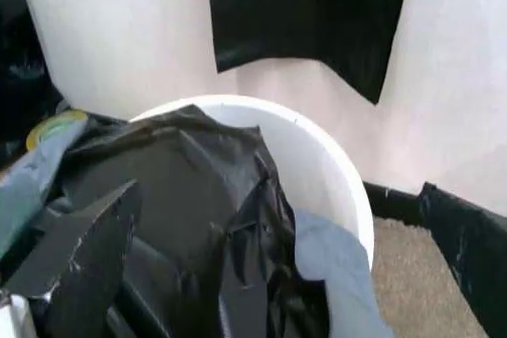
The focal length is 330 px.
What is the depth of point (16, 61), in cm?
69.4
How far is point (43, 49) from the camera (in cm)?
73.1
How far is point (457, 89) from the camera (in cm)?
48.4
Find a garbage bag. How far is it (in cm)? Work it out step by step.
Pixel: (322, 1)
Opposite edges: (212, 22), (396, 22)
Size in pixels = 396 - 212 = 184 px
Actual size ≈ 25.4 cm
Depth = focal length × actual size / size in pixels = 330 × 25.4 / 184 = 45.6 cm
